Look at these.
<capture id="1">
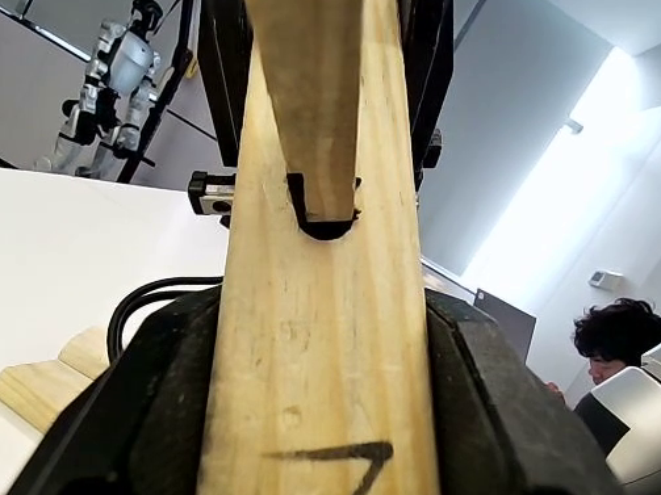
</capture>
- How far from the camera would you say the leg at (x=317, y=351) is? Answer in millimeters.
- 70 millimeters
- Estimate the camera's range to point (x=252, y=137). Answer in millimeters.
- 91 millimeters
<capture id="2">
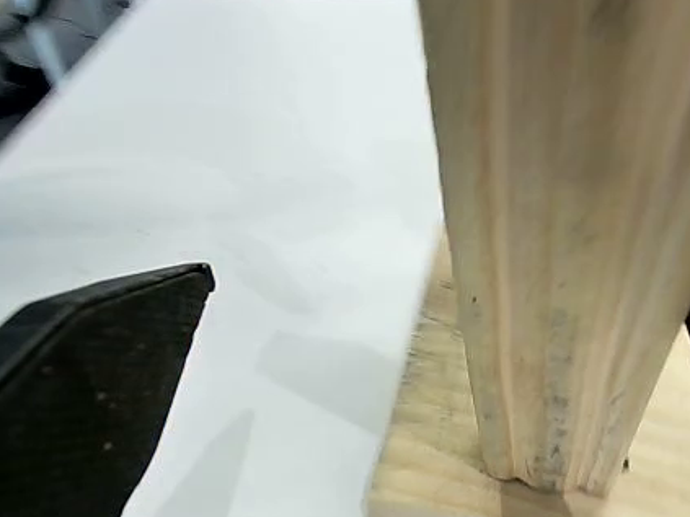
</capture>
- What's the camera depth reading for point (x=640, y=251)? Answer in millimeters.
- 68 millimeters
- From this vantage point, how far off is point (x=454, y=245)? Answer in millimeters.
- 80 millimeters
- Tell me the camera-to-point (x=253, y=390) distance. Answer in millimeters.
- 195 millimeters
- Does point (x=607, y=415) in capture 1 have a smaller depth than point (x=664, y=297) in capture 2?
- Nope
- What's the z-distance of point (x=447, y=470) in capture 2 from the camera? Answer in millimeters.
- 137 millimeters
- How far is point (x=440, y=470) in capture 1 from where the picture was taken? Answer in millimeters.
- 66 millimeters
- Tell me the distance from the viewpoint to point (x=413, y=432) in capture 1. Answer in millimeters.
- 66 millimeters
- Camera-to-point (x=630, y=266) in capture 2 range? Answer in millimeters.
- 70 millimeters
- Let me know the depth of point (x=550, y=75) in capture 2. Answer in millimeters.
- 53 millimeters
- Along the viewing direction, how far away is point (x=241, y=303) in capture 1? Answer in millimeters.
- 74 millimeters
